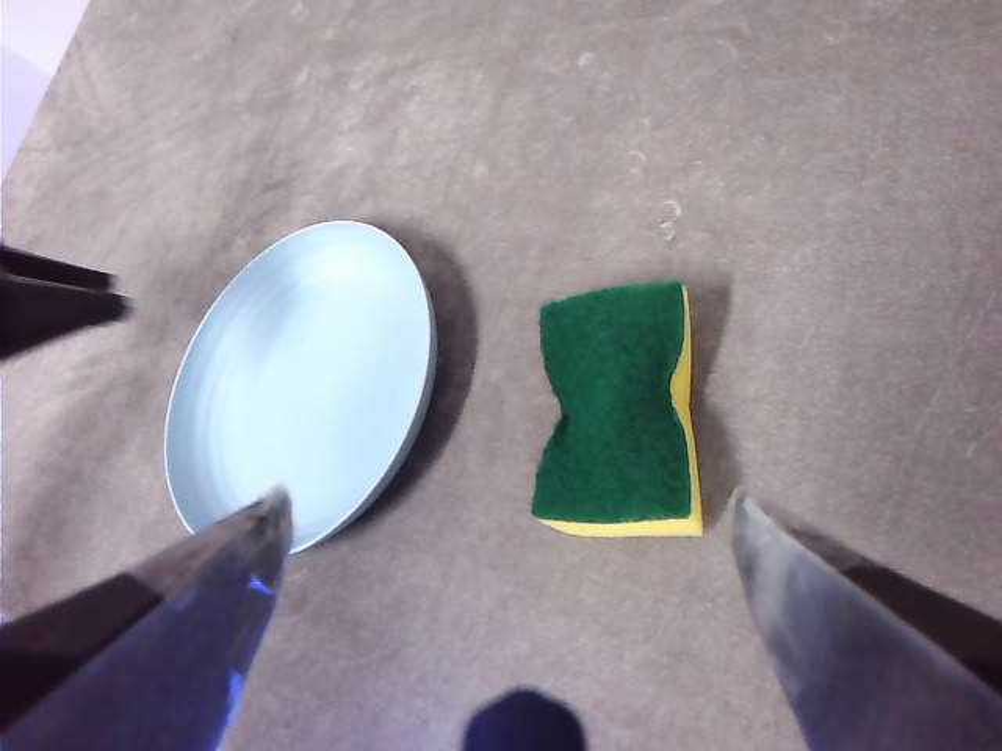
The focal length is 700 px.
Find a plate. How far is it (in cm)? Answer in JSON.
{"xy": [301, 391], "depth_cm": 42.1}
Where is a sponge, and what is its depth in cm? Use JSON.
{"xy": [617, 476], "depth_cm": 27.5}
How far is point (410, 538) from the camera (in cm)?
35.4
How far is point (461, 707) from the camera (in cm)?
31.1
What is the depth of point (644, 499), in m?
0.268
